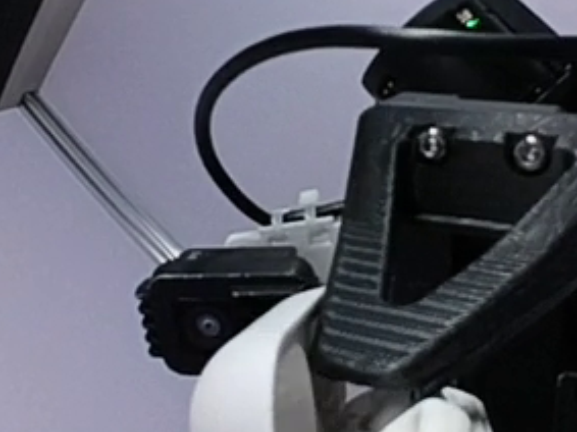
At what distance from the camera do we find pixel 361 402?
95mm

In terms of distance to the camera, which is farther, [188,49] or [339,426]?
[188,49]

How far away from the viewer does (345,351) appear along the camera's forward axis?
0.311ft

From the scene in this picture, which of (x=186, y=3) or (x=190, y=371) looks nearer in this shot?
(x=190, y=371)

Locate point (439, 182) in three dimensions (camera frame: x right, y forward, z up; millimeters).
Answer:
(31, 140, 7)

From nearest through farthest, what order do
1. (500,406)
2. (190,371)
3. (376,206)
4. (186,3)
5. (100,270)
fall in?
(376,206) → (500,406) → (190,371) → (186,3) → (100,270)

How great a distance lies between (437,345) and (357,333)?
0.45 inches

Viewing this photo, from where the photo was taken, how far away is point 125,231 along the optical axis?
1.027 m

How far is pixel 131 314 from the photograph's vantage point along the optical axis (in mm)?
932

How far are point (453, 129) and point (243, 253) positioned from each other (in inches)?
3.43

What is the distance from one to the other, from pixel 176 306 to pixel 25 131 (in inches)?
36.77

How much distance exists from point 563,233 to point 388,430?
46 millimetres

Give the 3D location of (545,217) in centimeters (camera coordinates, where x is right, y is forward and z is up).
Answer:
(4.2, 10.9, -0.1)

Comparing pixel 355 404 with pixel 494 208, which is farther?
pixel 494 208

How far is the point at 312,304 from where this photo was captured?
105 mm

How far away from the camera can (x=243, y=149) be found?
35.59 inches

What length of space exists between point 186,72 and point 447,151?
811 mm

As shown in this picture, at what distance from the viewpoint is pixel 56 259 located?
920mm

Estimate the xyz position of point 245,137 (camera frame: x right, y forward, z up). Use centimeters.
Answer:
(-5.6, 89.6, 10.0)

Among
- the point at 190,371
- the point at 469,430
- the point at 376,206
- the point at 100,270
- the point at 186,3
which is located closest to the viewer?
the point at 469,430

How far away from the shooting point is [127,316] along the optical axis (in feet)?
3.033

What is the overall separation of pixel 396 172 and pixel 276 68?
2.397ft

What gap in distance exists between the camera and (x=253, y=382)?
8.4cm
